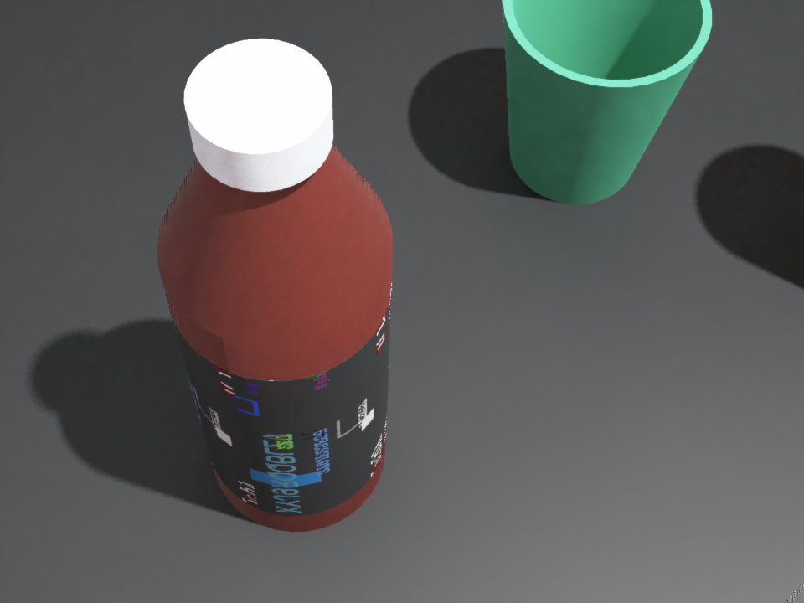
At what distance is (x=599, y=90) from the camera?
39.0 cm

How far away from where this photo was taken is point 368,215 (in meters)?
0.29

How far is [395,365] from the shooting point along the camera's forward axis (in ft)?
1.40

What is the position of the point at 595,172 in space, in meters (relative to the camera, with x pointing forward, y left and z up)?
(0.439, -0.069, 0.046)

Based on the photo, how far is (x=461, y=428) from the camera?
0.41 metres

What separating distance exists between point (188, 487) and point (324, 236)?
0.517 feet

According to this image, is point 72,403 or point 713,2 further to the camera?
point 713,2

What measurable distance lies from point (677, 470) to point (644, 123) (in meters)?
0.12

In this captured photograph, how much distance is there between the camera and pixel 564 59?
1.517 feet

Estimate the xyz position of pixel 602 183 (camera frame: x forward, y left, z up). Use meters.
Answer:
(0.449, -0.073, 0.043)

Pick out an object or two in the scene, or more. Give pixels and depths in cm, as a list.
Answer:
- cup (587, 115): 40.4 cm

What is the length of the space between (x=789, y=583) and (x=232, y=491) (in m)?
0.18

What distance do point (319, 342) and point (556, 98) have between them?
0.15 meters

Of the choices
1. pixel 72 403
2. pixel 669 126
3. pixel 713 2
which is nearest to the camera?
pixel 72 403

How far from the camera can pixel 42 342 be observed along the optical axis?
1.398ft

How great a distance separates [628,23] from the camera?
44.4cm

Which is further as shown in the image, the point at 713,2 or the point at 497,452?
the point at 713,2

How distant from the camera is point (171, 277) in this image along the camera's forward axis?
28.8 centimetres
